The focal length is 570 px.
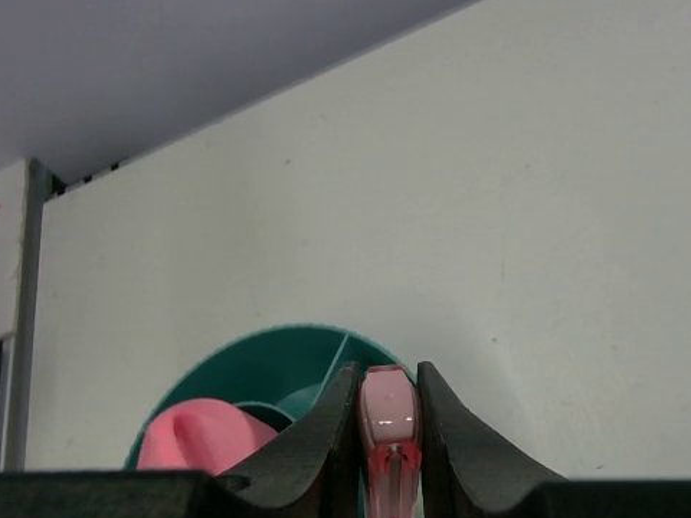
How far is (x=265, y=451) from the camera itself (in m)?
0.089

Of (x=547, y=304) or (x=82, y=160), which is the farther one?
(x=82, y=160)

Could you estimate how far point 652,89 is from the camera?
36.6cm

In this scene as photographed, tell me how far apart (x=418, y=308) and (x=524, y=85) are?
0.188 m

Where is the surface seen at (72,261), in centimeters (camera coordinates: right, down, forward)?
(-22.2, 0.2, 48.3)

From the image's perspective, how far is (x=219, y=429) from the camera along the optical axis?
174 millimetres

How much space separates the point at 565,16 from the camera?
0.427 metres

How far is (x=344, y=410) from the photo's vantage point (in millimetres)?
106

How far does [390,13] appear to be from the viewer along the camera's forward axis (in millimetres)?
518

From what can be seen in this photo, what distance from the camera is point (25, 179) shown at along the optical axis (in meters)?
0.547

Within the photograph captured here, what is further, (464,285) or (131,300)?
(131,300)

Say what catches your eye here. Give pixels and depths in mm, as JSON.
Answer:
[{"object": "pink tube", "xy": [389, 436], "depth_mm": 118}]

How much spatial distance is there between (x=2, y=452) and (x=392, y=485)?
375mm

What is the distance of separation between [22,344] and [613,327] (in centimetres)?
42.3

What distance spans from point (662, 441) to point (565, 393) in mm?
52

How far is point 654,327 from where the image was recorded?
288mm

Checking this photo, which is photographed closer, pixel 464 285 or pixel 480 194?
pixel 464 285

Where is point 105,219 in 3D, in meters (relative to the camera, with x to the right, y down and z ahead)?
(-0.200, -0.033, 0.495)
